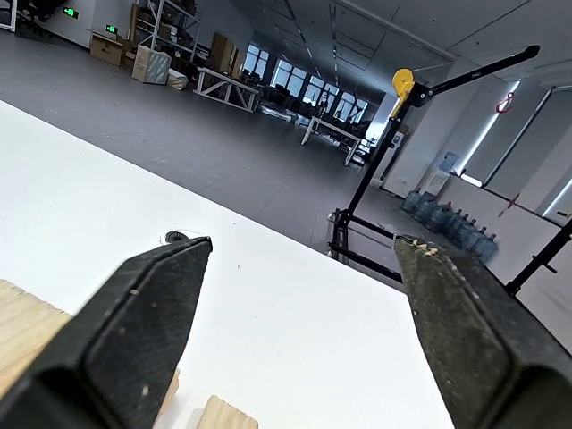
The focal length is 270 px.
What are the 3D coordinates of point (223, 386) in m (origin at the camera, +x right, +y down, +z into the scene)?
(-0.052, 0.124, 0.213)

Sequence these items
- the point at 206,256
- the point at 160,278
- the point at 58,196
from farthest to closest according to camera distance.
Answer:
the point at 58,196 → the point at 206,256 → the point at 160,278

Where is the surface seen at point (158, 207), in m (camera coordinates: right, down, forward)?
(-0.190, -0.029, 0.391)

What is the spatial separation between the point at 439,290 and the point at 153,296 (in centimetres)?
7.1

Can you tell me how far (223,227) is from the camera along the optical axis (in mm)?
413

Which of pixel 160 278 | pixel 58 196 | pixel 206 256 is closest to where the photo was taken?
pixel 160 278

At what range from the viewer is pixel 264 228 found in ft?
1.517

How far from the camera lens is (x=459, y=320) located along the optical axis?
0.062m

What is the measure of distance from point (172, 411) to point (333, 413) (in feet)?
0.426

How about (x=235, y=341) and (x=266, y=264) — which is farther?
(x=266, y=264)

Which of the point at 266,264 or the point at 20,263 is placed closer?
the point at 20,263

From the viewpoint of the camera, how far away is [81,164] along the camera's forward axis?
1.325 ft

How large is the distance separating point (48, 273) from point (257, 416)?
0.698 feet

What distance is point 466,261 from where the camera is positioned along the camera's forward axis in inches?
2.75

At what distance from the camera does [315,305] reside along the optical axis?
344mm

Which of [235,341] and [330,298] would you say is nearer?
[235,341]

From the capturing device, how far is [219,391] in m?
0.208

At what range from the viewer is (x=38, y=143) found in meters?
0.405

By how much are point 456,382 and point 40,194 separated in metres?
0.420

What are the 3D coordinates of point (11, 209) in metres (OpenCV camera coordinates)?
(-0.289, -0.019, 0.277)

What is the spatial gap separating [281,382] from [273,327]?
0.190 ft

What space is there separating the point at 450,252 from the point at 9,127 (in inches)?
23.80

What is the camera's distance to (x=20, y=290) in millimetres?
184
